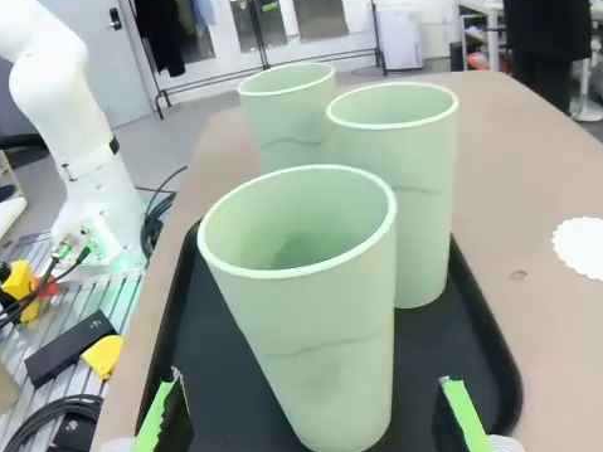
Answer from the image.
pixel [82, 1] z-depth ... 11.0 ft
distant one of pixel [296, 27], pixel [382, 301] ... pixel [296, 27]
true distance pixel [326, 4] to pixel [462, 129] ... 11.1 ft
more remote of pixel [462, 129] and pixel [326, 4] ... pixel [326, 4]
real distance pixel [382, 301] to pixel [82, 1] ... 13.8 ft
